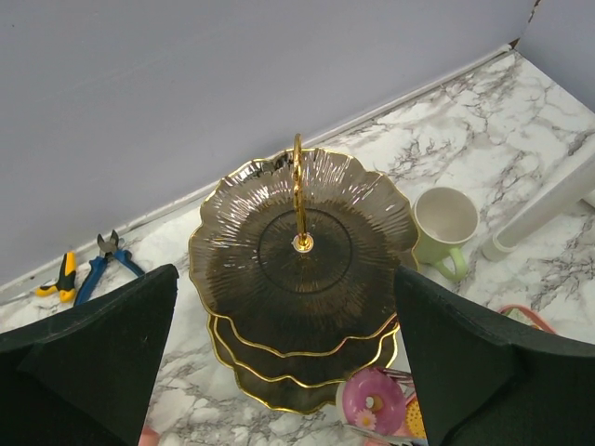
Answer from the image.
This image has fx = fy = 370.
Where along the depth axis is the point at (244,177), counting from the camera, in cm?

30.9cm

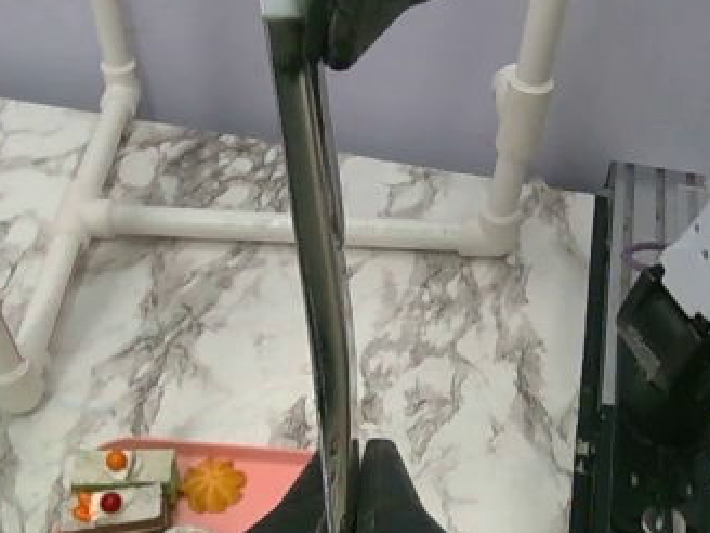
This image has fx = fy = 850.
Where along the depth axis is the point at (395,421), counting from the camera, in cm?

63.0cm

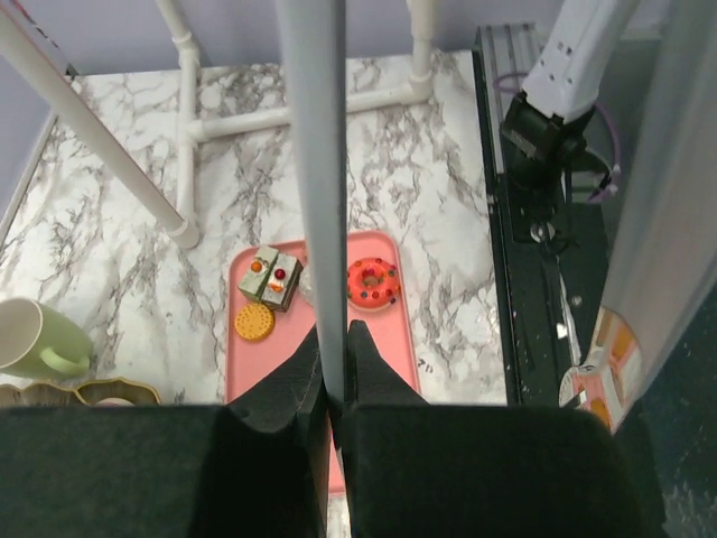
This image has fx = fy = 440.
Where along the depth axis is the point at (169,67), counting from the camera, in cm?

80.5cm

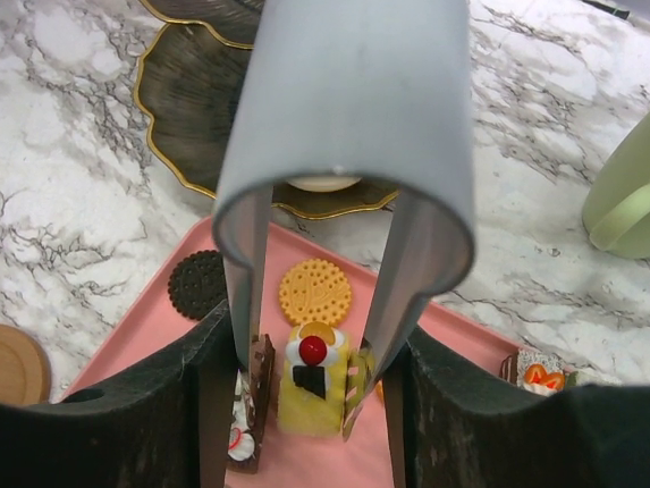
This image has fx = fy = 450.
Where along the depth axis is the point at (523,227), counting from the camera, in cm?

32.6cm

